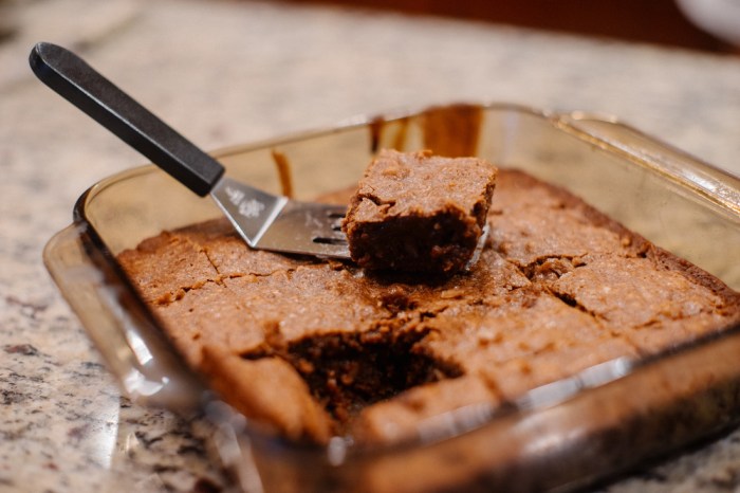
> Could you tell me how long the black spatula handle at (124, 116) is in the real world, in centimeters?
10.4 centimeters
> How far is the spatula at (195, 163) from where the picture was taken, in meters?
0.486 meters
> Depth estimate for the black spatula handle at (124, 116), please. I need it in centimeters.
46.3 centimeters
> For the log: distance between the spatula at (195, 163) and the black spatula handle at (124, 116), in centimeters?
4.2 centimeters
